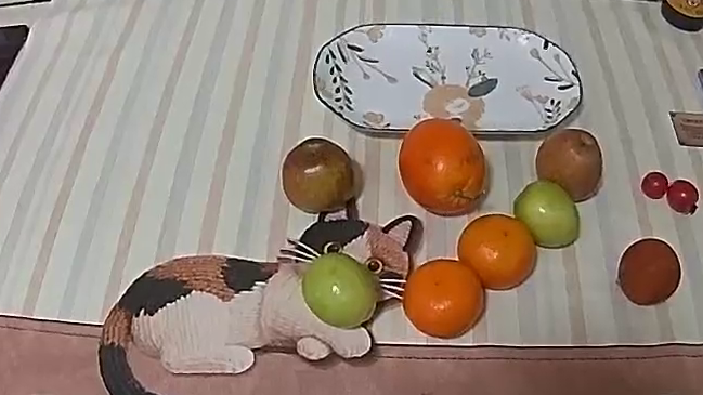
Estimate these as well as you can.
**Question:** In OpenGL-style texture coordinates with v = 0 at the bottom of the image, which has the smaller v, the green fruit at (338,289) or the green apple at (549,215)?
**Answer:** the green fruit

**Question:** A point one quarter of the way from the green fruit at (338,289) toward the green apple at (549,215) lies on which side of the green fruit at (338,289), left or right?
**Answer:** right

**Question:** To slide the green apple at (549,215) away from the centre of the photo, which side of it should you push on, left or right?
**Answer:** left

